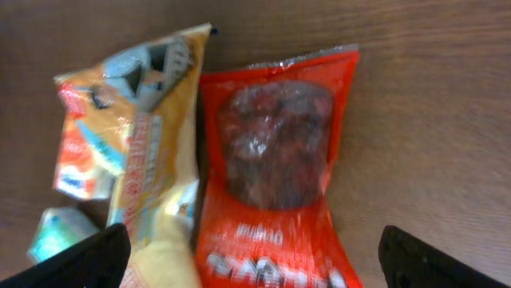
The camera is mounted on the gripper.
How far off are the gripper fingertips from the bag near column 275, row 102 (mm)?
90
